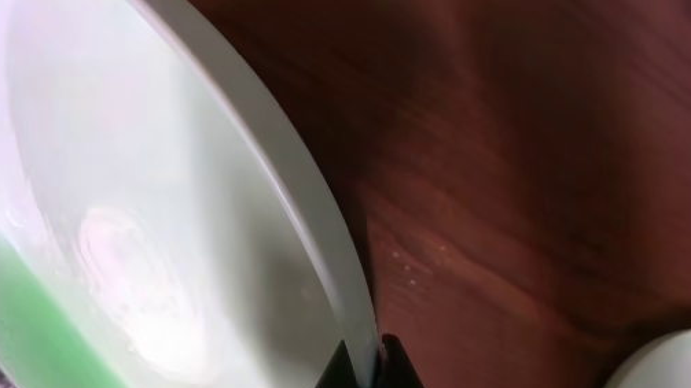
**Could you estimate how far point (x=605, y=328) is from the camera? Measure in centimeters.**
30.1 cm

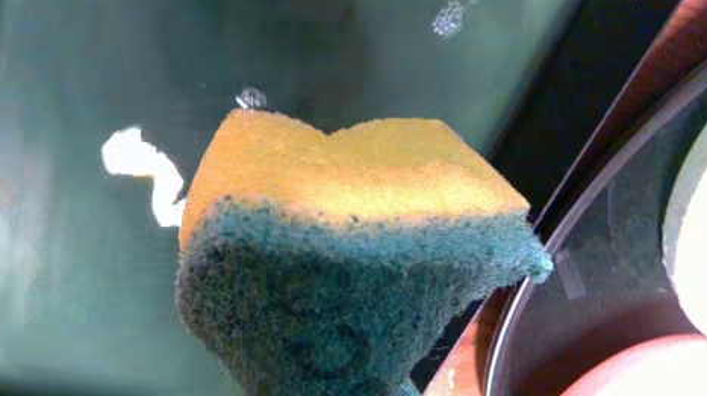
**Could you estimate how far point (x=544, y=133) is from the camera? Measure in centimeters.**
17.8 cm

